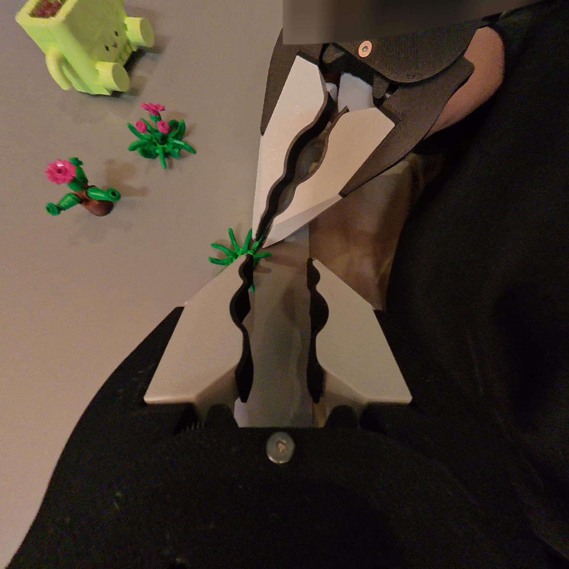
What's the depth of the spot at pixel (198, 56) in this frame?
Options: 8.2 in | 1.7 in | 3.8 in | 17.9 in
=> 8.2 in
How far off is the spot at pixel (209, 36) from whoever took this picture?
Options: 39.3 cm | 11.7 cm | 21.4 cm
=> 21.4 cm
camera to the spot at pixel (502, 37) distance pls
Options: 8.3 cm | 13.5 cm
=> 13.5 cm
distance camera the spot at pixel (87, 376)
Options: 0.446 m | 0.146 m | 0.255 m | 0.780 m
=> 0.146 m
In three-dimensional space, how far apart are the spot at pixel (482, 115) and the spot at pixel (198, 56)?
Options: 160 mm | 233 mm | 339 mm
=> 233 mm
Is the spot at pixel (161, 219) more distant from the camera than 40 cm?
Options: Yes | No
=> No
